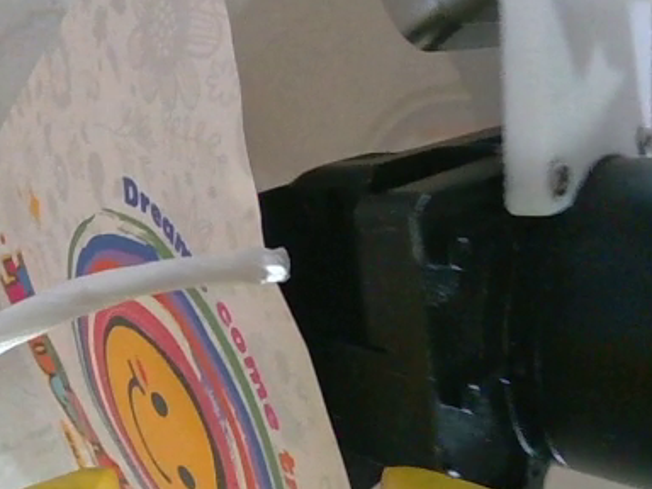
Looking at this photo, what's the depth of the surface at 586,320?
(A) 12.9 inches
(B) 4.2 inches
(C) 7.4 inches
B
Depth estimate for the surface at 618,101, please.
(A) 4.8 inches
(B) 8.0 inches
A
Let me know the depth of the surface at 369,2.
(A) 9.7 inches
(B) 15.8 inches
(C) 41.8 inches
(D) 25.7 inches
B
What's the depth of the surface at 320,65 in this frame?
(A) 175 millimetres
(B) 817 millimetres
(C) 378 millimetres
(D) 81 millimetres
C
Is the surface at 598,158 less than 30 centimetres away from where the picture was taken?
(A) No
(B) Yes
B
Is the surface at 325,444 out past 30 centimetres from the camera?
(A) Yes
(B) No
B
